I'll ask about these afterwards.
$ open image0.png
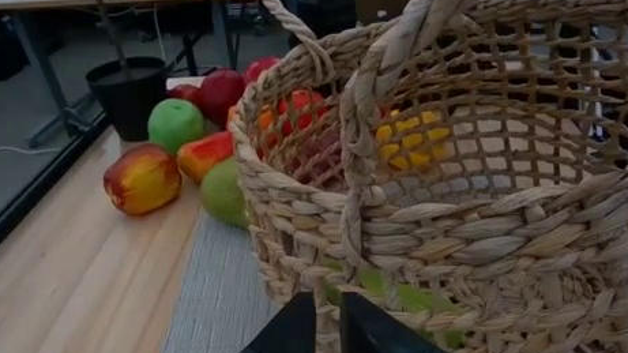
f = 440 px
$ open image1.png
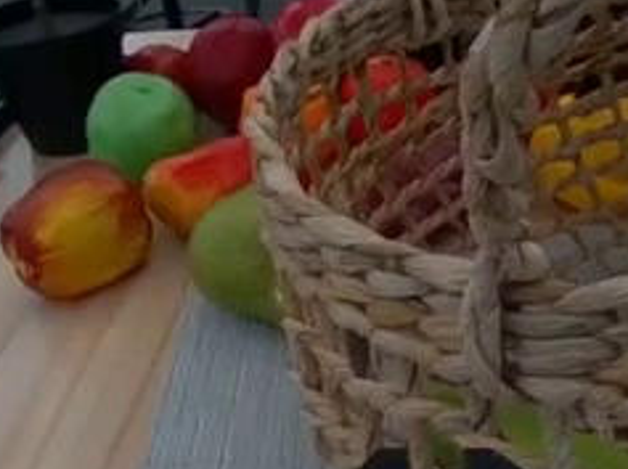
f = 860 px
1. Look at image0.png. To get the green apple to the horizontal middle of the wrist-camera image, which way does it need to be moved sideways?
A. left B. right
B. right
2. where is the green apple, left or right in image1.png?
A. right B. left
B. left
